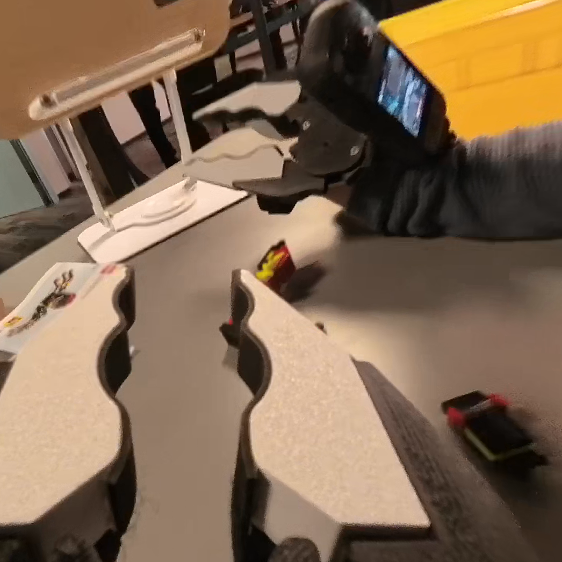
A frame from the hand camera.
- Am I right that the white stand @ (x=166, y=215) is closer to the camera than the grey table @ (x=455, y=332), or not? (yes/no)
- no
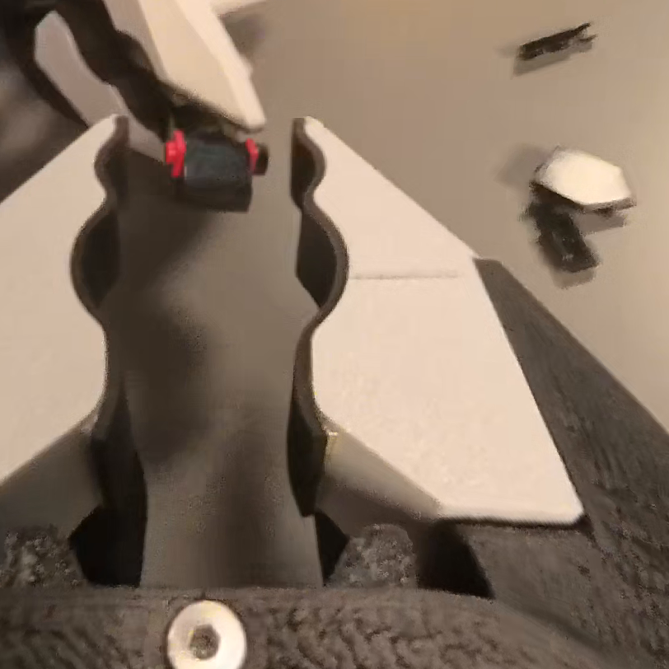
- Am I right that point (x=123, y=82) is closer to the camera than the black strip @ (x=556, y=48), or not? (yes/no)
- yes
